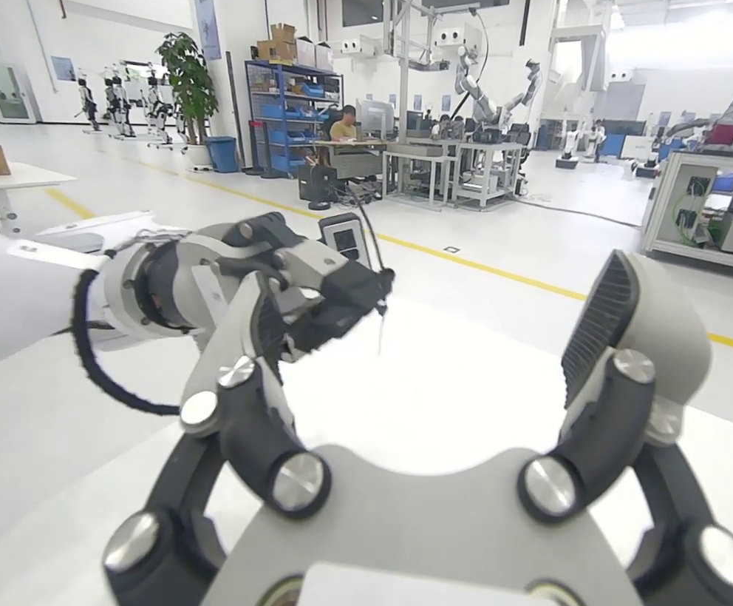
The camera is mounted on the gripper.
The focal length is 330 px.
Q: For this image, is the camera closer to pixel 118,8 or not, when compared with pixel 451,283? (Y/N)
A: N
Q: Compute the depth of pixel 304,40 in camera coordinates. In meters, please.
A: 4.11 meters
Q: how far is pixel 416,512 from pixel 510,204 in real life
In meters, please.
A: 4.63 meters
